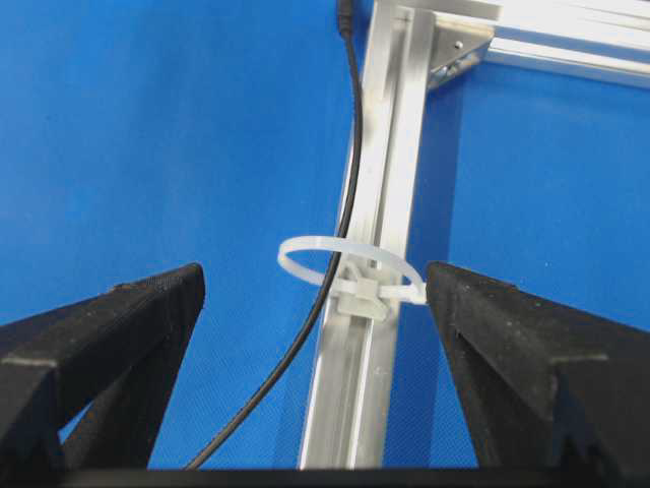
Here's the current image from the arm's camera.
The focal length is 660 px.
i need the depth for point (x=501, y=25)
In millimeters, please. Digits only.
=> 315
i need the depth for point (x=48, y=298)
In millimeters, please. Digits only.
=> 281
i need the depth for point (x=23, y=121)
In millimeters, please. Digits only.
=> 312
